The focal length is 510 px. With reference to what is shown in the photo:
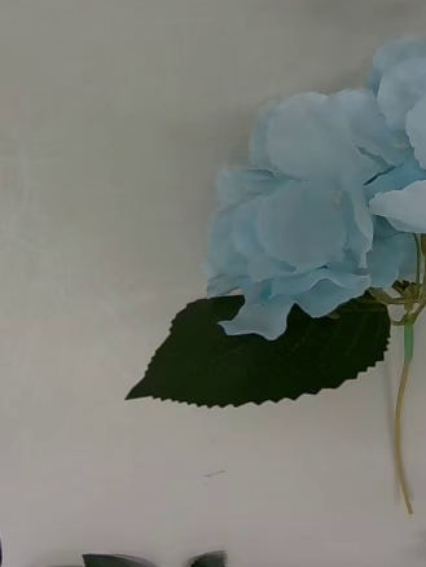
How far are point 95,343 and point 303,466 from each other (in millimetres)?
156

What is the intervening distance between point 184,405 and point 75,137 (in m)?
0.162

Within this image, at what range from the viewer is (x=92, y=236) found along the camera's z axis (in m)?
0.238

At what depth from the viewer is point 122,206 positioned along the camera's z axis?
0.754 feet

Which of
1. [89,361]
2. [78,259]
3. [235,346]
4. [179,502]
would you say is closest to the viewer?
[235,346]

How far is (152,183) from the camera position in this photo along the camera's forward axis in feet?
0.734

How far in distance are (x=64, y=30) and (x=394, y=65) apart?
13.0 centimetres

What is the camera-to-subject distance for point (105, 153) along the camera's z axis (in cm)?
21.6

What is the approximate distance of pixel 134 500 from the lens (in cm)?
34.4

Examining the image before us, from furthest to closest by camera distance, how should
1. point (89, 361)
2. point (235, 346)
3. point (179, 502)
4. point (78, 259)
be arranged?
point (179, 502) → point (89, 361) → point (78, 259) → point (235, 346)

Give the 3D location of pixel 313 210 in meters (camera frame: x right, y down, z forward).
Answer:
(0.035, -0.025, 0.173)

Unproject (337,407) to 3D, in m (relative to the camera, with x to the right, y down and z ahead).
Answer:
(0.072, 0.072, 0.298)

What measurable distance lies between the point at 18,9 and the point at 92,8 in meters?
0.028

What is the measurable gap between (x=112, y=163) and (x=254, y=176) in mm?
63

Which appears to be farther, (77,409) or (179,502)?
(179,502)

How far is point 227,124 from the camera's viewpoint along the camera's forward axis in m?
0.210

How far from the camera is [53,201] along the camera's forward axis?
0.750 feet

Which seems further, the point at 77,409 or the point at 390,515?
the point at 390,515

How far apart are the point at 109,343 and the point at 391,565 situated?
28.6cm

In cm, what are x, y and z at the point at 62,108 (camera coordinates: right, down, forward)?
(-6.2, -7.2, 20.6)

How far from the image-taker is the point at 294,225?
176 mm

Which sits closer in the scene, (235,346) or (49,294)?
(235,346)

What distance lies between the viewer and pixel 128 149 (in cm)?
21.5
